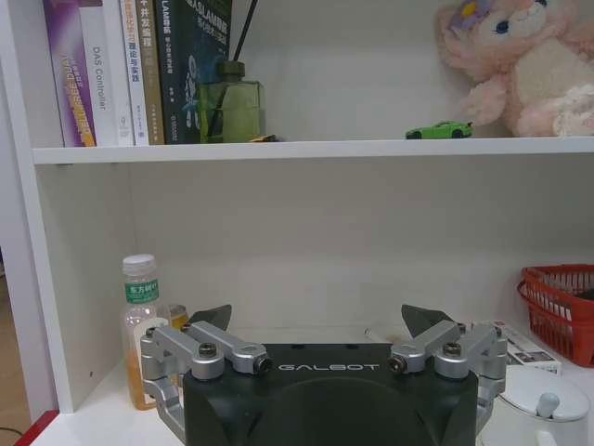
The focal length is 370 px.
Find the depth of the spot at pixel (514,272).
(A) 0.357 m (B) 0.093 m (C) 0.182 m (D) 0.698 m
D
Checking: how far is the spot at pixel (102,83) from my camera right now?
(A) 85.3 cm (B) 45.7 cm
B
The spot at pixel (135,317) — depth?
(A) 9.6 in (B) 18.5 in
B
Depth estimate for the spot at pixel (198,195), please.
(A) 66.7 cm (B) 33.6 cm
A
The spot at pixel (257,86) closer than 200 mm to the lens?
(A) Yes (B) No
B
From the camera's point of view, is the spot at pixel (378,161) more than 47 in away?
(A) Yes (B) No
B
